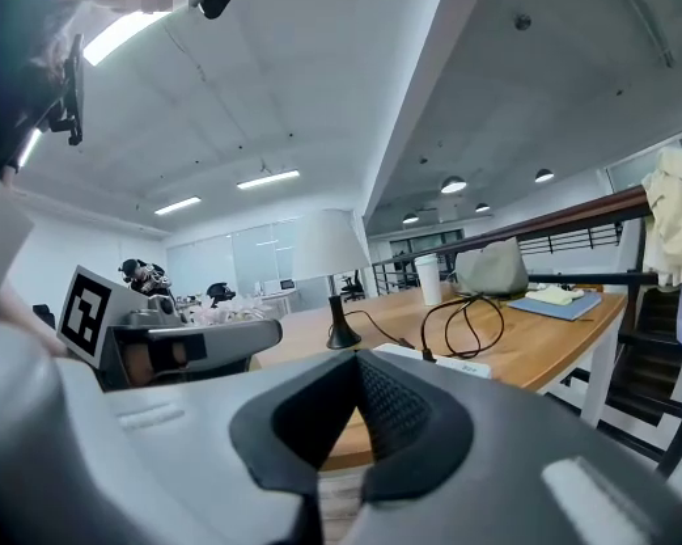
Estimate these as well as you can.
Pixel [195, 337] vs pixel [494, 320], which is nearer the lens?
pixel [195, 337]
What depth would a depth sensor at the camera report for pixel [436, 143], in m?
3.24 meters
What's the camera depth reading for pixel [317, 130], in m?
3.09 meters
Depth order question: does pixel [250, 353] come after pixel [437, 121] going away from the camera?
no
